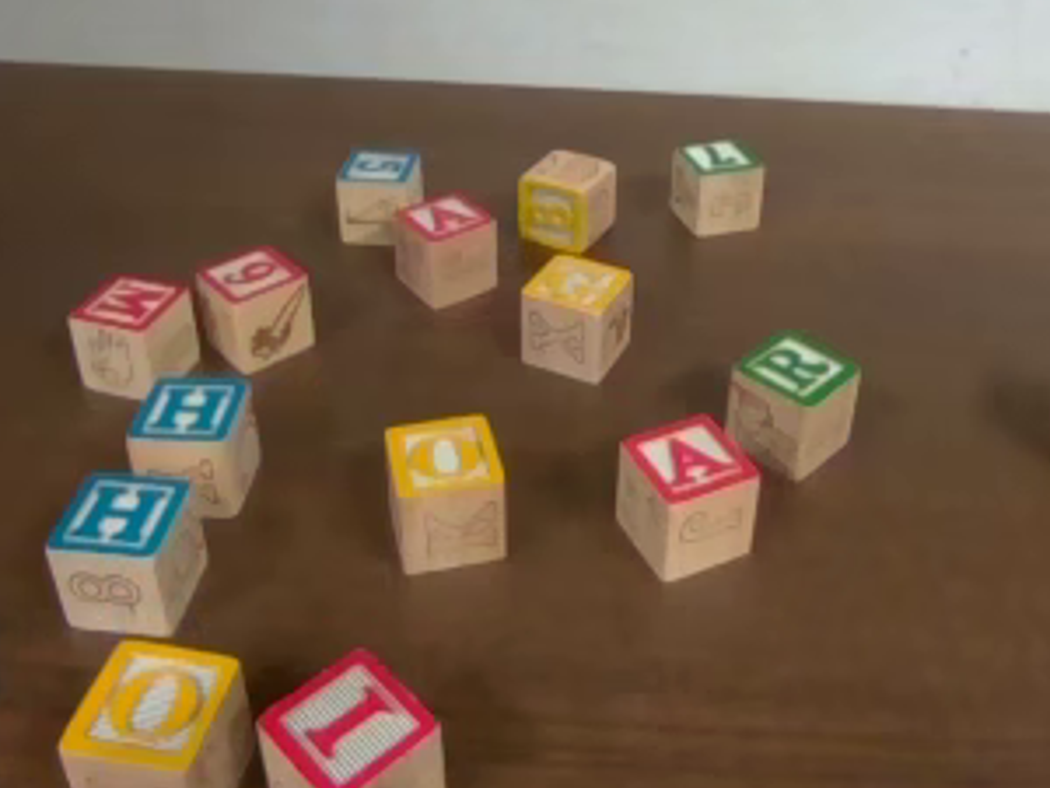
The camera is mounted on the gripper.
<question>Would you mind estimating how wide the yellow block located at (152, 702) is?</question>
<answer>0.030 metres</answer>
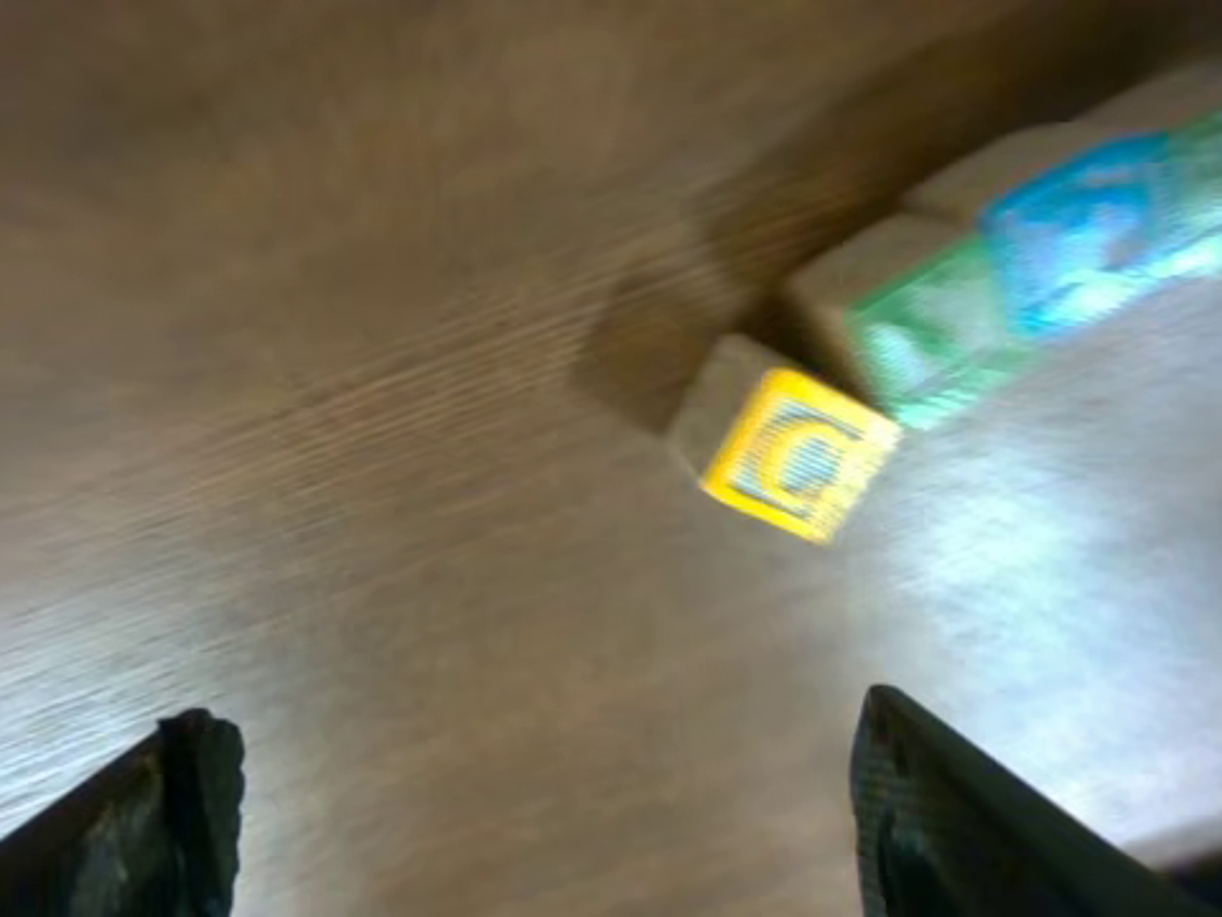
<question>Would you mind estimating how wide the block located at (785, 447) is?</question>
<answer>0.031 metres</answer>
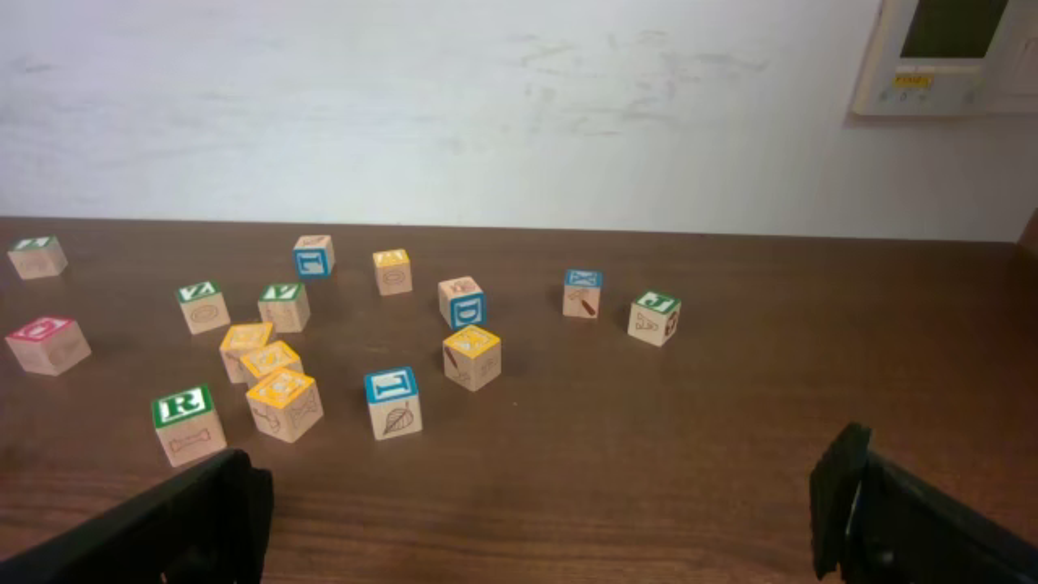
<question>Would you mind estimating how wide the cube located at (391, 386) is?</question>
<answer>0.030 metres</answer>
